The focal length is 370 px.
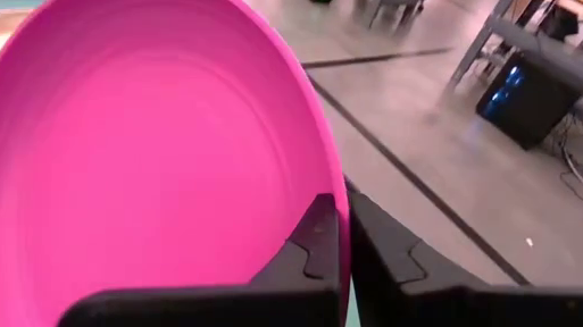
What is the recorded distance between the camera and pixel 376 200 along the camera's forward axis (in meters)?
1.798

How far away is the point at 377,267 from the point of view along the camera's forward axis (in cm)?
7.2

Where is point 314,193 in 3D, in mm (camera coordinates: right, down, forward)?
(7, 10, 119)

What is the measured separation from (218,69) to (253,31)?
23mm

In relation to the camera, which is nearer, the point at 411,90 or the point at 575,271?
the point at 575,271

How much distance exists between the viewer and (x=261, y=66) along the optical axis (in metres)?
0.126

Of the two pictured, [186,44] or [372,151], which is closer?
[186,44]

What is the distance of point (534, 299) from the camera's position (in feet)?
0.116

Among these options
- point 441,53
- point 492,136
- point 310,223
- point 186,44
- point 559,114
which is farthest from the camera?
point 441,53

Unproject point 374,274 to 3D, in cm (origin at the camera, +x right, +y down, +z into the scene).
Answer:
(1.7, 2.2, 7.4)

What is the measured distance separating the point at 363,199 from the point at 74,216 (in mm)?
125

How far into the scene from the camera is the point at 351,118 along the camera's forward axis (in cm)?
223.0

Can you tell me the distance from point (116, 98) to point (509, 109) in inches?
116.71

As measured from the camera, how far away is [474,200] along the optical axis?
78.60 inches

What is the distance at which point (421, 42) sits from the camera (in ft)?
11.507

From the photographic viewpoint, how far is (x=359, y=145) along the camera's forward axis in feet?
6.799

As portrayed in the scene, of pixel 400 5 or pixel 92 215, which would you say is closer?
pixel 92 215

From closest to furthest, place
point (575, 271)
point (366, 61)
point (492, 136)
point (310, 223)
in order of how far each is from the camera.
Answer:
point (310, 223) < point (575, 271) < point (492, 136) < point (366, 61)

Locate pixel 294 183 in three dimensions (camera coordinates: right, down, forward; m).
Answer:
(0.001, 0.007, 0.125)

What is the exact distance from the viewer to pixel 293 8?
3.217m

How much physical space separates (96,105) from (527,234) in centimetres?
225.3

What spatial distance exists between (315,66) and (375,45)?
33.78 inches
